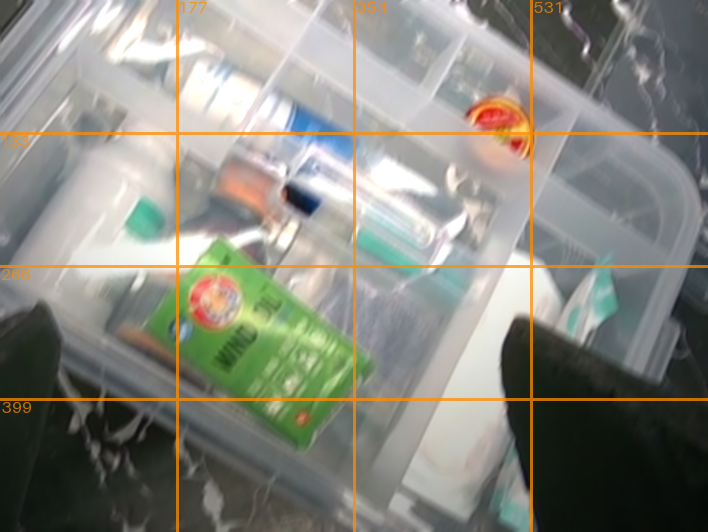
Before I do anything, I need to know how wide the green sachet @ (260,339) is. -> Roughly 1.3 inches.
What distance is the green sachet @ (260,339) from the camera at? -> 8.2 inches from the camera.
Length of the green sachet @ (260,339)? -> It comes to about 2.2 inches.
